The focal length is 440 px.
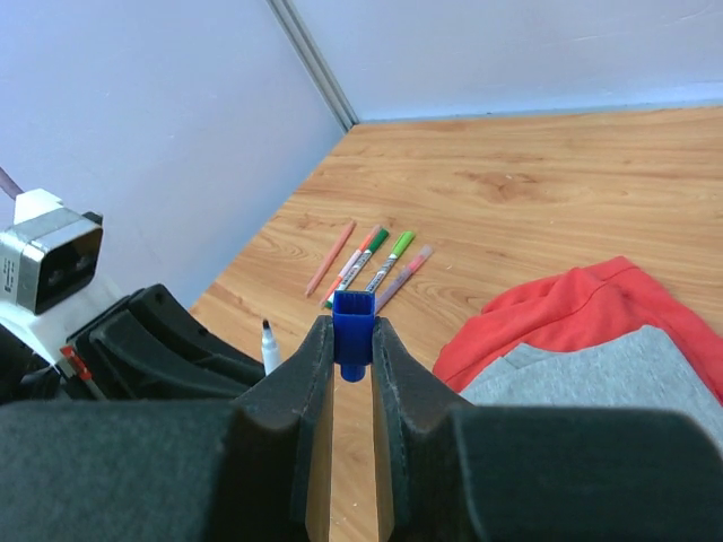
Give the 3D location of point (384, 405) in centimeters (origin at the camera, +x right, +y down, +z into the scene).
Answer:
(0.5, 2.6, 8.2)

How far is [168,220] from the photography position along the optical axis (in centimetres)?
76.3

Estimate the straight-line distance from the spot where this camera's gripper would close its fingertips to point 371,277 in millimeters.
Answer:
436

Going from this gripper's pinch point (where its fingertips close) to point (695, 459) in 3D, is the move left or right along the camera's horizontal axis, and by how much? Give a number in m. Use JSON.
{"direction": "right", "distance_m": 0.031}

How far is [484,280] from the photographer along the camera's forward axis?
488 mm

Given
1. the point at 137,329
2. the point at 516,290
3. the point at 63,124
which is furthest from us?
the point at 63,124

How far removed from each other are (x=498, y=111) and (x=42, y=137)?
2.267ft

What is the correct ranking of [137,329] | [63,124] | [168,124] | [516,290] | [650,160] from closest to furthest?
[137,329] → [516,290] → [650,160] → [63,124] → [168,124]

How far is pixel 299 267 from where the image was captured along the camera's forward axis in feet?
2.228

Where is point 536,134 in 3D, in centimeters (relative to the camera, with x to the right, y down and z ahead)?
(25.0, -18.8, 61.5)

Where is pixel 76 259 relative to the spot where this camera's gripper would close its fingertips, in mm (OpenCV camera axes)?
(-137, -24, 72)

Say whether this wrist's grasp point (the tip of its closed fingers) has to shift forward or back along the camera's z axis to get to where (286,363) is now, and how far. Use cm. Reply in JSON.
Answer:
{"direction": "back", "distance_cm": 4.7}

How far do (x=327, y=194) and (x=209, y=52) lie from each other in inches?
12.46

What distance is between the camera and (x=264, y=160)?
2.838 ft

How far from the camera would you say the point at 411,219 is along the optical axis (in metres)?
0.623

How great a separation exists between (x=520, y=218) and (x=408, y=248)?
5.70 inches

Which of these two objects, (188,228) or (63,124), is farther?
(188,228)

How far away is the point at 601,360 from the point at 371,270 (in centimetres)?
31.7

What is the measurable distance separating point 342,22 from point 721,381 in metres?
0.747

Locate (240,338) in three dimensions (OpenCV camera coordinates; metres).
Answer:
(-0.170, 0.101, 0.632)

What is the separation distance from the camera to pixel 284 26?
831 mm

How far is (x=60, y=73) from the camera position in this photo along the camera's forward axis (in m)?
0.623

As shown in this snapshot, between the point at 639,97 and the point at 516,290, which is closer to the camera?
the point at 516,290

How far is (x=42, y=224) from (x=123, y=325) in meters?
0.062

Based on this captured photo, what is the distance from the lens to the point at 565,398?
326 mm

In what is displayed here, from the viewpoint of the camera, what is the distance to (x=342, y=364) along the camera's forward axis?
14.2 cm
